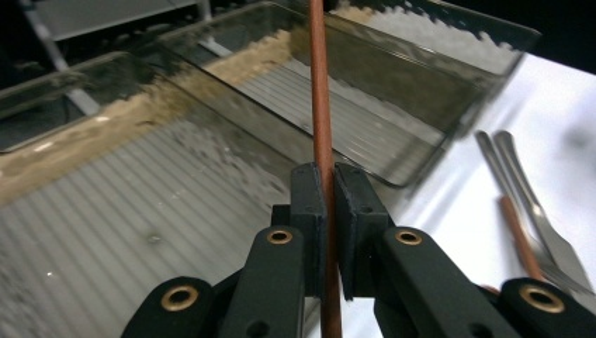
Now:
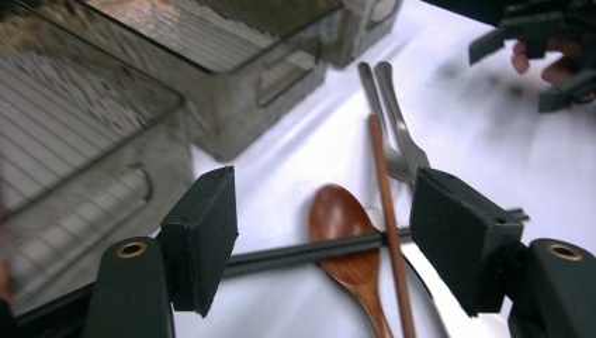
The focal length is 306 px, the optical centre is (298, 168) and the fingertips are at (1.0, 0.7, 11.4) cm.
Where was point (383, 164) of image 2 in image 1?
[530, 257]
